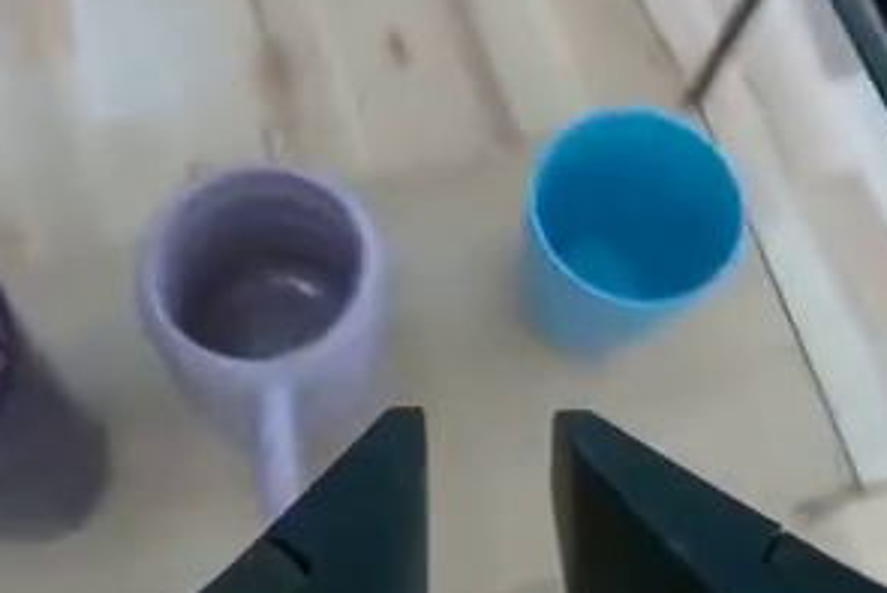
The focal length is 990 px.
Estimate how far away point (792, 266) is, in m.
0.500
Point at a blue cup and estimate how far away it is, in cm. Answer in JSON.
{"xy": [635, 215], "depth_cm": 42.7}
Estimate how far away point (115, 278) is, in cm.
44.4
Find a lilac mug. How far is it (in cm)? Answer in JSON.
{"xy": [260, 275], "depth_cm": 39.5}
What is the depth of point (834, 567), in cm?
7.1
